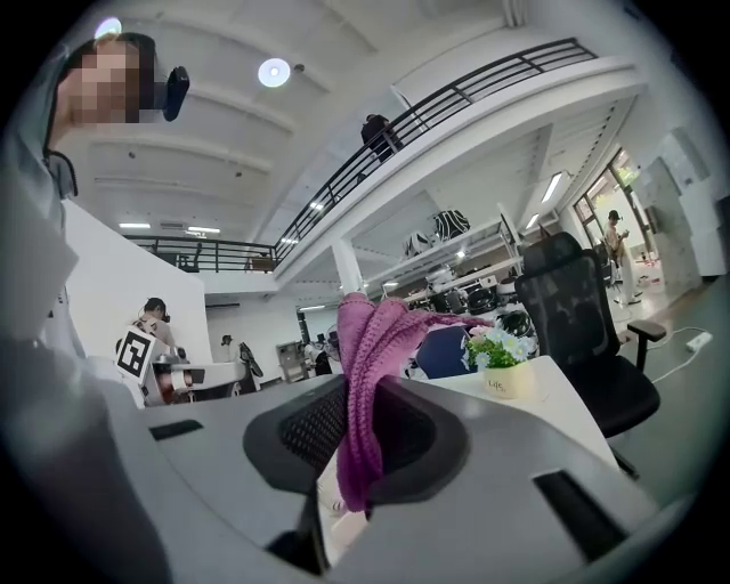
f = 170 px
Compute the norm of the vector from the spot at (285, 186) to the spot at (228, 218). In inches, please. 127.1 in.
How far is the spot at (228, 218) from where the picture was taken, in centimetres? 525.1 cm.
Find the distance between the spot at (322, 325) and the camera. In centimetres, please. 551.6 cm.
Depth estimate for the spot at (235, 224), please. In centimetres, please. 563.9 cm.
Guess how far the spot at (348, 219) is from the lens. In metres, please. 2.420 m.
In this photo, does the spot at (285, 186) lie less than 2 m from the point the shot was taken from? No.
